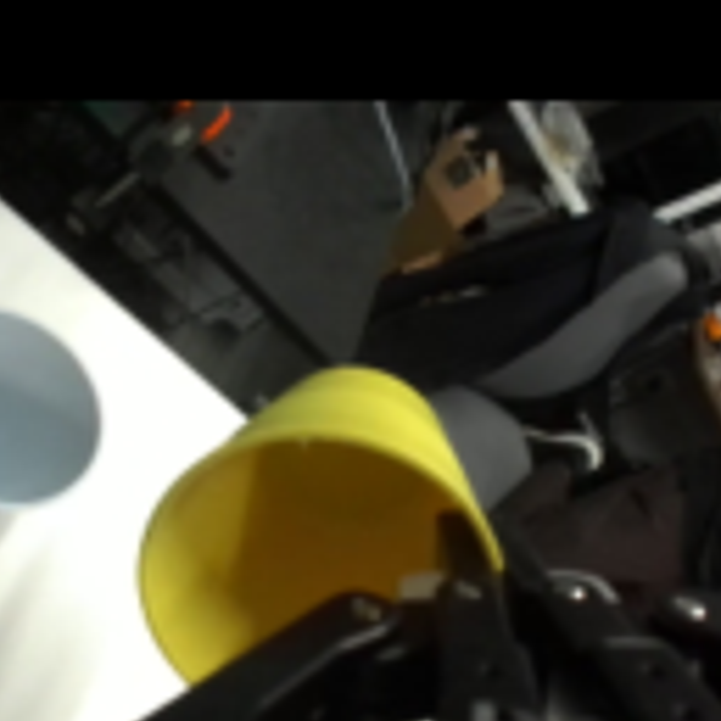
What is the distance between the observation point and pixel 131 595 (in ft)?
1.112

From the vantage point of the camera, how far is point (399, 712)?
0.107m

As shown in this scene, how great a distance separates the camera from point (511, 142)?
188.5 centimetres

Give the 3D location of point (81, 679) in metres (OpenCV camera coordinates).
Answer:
(-0.133, 0.151, 0.303)

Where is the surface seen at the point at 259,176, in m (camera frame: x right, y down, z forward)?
(-0.112, -0.203, 0.795)

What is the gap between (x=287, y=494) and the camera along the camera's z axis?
0.197 meters

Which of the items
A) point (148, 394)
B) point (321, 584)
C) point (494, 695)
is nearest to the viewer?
point (494, 695)

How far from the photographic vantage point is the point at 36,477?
28.0 cm

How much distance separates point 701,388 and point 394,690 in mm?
2305

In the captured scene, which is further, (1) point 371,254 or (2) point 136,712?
(1) point 371,254

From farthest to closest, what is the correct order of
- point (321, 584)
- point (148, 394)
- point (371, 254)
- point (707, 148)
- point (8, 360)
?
1. point (707, 148)
2. point (371, 254)
3. point (148, 394)
4. point (8, 360)
5. point (321, 584)

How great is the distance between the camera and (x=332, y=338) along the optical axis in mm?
796

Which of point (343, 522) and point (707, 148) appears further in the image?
point (707, 148)

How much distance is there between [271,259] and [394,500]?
585 mm

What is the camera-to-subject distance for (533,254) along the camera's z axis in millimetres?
1105

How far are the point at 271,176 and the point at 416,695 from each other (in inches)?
29.92

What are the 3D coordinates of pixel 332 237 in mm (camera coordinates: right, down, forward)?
(-35, -150, 870)

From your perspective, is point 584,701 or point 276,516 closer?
point 584,701

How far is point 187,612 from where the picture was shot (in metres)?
0.150

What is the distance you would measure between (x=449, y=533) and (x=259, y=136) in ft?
2.471

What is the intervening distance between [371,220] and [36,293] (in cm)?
64.1

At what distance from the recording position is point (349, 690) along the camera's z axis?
100 mm

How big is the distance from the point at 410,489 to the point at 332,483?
24 millimetres
